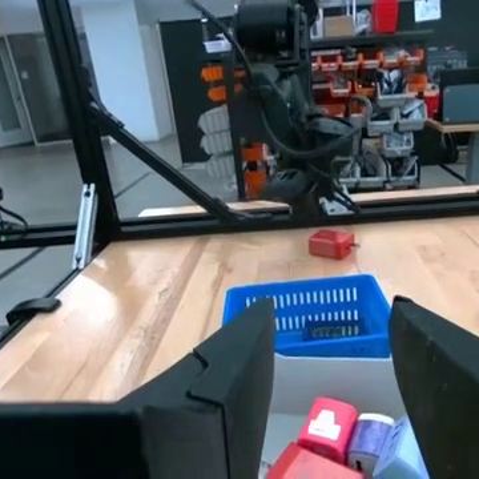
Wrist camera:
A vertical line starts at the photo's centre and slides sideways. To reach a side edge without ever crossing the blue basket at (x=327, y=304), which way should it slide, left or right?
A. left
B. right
A
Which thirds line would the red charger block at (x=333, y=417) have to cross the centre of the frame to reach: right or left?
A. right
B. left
B
